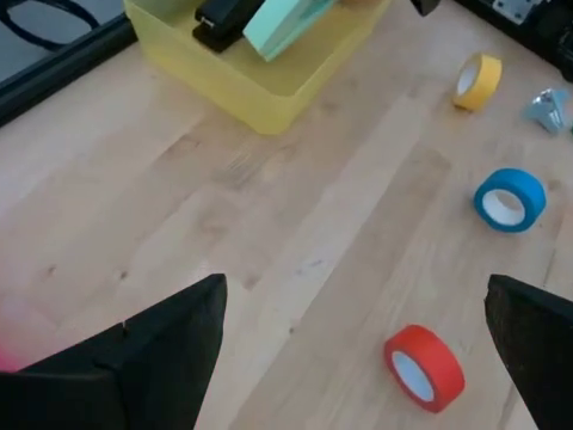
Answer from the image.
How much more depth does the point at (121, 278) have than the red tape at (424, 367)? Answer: approximately 1.8 inches
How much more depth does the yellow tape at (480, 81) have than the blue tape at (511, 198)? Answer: approximately 2.3 inches
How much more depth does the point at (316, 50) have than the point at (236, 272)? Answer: approximately 5.3 inches
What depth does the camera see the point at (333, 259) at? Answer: approximately 13.5 inches
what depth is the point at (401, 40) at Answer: approximately 19.6 inches
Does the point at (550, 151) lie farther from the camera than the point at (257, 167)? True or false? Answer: true
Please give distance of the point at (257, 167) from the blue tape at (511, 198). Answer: approximately 10.0 inches
